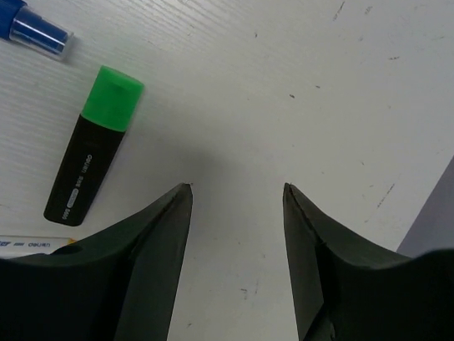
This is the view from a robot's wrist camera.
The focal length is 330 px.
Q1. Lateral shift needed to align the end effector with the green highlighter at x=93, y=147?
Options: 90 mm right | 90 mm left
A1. 90 mm left

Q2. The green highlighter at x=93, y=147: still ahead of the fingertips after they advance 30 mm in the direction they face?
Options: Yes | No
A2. Yes

